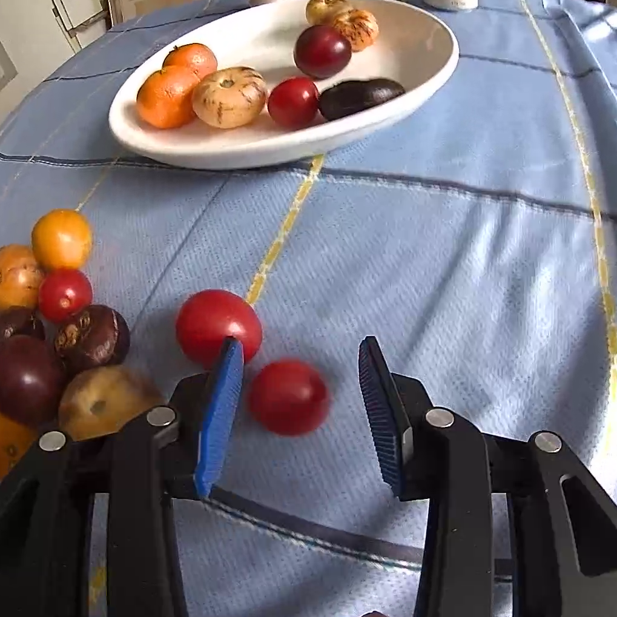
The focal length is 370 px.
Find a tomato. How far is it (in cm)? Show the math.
Location: (214, 314)
Edge pixels: (176, 335), (259, 319)
Size in the image = √((259 − 176)² + (335 − 319)²) = 85 px
True size ≈ 3.2 cm
Distance = focal length × true size ÷ size in the image = 370 × 3.2 ÷ 85 = 13.9 cm
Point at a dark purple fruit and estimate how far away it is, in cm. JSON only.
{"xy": [25, 379], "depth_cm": 11.0}
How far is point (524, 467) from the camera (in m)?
0.063
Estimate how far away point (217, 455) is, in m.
0.079
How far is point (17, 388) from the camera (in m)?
0.108
